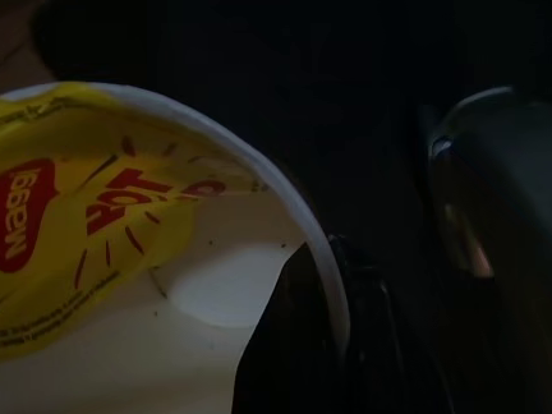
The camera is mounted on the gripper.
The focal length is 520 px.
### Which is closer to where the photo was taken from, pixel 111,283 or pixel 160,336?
pixel 111,283

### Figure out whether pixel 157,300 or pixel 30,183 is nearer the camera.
pixel 30,183

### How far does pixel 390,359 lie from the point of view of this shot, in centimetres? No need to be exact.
7

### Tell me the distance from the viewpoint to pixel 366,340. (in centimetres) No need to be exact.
7

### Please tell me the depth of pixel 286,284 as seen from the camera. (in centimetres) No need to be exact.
8

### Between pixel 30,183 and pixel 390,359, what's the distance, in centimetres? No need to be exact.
6

